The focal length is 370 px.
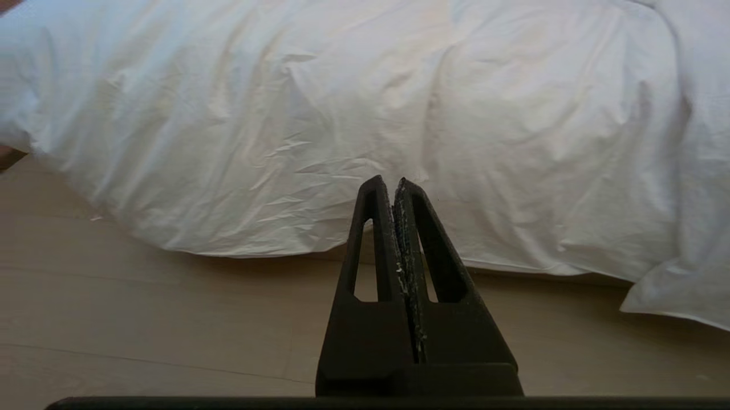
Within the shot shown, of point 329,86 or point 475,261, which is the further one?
point 475,261

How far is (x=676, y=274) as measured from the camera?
23.56 inches

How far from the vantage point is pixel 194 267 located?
3.321 ft

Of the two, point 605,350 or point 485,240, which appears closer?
point 485,240

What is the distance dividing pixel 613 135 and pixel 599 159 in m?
0.040

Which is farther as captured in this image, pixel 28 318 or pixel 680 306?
pixel 28 318

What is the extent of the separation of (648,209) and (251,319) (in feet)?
2.737

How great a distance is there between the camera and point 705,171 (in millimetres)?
511

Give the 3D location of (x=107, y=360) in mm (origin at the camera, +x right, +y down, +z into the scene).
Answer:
(-586, 351, 834)

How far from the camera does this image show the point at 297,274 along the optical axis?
3.233 ft

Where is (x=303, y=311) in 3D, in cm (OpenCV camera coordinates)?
(-15.3, 25.8, 91.2)

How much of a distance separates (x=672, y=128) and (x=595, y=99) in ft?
0.375

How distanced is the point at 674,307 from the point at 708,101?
0.351 m

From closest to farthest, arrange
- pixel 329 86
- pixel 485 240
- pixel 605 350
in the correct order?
pixel 329 86 → pixel 485 240 → pixel 605 350

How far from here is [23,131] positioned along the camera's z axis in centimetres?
68.6

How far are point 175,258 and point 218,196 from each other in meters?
0.485

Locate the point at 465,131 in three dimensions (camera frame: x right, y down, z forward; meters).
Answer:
(0.152, -0.116, 0.566)

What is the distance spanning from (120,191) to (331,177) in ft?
1.400

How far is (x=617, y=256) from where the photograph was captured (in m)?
0.645

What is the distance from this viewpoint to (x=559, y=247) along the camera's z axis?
26.49 inches

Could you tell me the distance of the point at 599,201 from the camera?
0.608 m

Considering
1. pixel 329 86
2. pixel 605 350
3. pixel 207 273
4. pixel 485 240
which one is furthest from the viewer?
pixel 207 273

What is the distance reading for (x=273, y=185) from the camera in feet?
2.166
